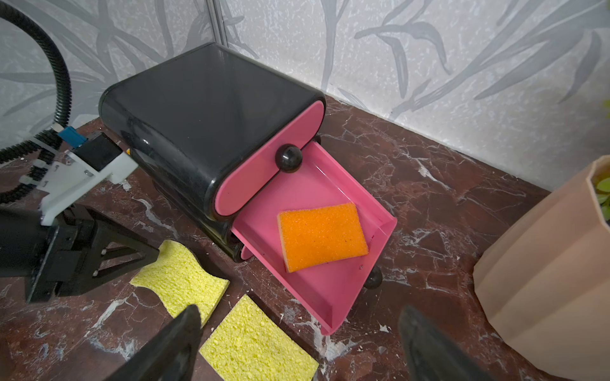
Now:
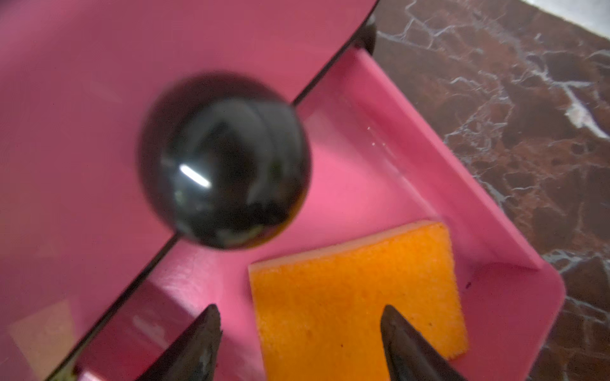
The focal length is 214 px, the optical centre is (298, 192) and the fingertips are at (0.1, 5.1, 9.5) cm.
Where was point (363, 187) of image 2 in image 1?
[321, 191]
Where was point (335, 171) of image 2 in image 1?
[309, 184]
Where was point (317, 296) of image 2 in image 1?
[304, 222]
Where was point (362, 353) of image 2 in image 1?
[322, 246]
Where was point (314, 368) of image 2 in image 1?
[303, 248]
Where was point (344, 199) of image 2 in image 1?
[313, 194]
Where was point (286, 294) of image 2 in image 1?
[293, 221]
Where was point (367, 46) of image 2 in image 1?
[318, 141]
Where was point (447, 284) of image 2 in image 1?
[356, 225]
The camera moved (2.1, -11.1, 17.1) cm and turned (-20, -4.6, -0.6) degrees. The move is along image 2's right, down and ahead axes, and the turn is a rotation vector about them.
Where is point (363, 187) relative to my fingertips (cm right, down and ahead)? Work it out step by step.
Same point in image 1: (321, 191)
Lens distortion: small
With the camera's turn undone = (321, 191) rotated by (20, 4.6, 0.6) degrees = (341, 113)
Parallax in y = 113 - 187 = -74 px
Pixels from centre = 113 - 192 = -79 px
Depth = (focal length * move down - pixels from centre * move ahead) / parallax = (214 * (-11.1) - (-79) * 17.1) / (-74) = (-2375.4 - (-1350.9)) / (-74) = -1024.5 / (-74) = 13.8 cm
Right of the camera = (x - centre x) * depth / focal length = (363 - 298) * 13.8 / 214 = 4.2 cm
Down from the camera = (y - centre y) * depth / focal length = (187 - 192) * 13.8 / 214 = -0.3 cm
From the fingertips = (right, down, depth) - fingertips = (4.2, -0.3, 13.8) - (0.1, 5.1, 9.5) = (4.1, -5.4, 4.3) cm
Between the fingers? no
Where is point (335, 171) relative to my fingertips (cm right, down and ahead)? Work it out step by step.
Same point in image 1: (309, 184)
Lens distortion: small
With the camera's turn undone = (309, 184) rotated by (20, 4.6, 0.6) degrees = (329, 105)
Parallax in y = 105 - 171 = -66 px
Pixels from centre = 105 - 192 = -87 px
Depth = (focal length * move down - pixels from centre * move ahead) / parallax = (214 * (-11.1) - (-87) * 17.1) / (-66) = (-2375.4 - (-1487.7)) / (-66) = -887.7 / (-66) = 13.5 cm
Right of the camera = (x - centre x) * depth / focal length = (335 - 298) * 13.5 / 214 = 2.3 cm
Down from the camera = (y - centre y) * depth / focal length = (171 - 192) * 13.5 / 214 = -1.3 cm
From the fingertips = (right, down, depth) - fingertips = (2.3, -1.3, 13.5) - (0.1, 5.1, 9.5) = (2.2, -6.4, 4.0) cm
Between the fingers? no
